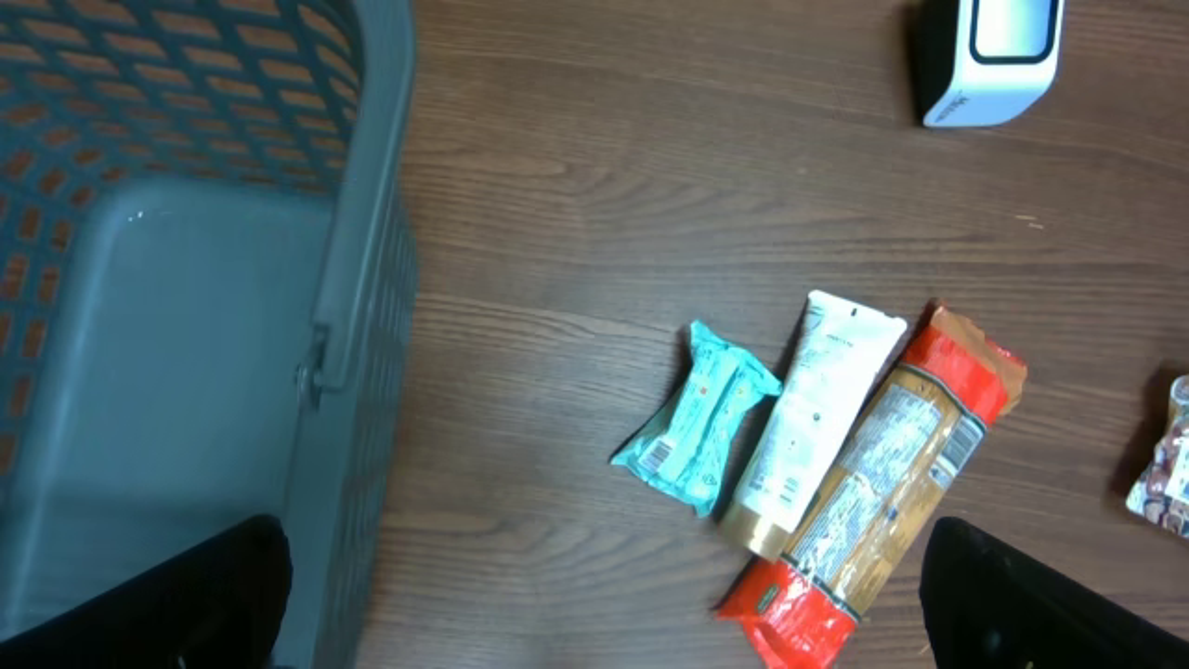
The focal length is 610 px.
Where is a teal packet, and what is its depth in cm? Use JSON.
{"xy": [675, 454], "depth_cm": 43.8}
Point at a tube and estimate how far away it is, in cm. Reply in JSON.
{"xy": [851, 333], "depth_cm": 46.6}
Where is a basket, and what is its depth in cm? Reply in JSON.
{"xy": [209, 266], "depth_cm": 43.8}
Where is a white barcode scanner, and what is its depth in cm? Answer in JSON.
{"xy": [989, 39], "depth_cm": 46.4}
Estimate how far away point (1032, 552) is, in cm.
48.9
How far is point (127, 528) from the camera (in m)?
0.41
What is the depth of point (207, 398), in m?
0.43
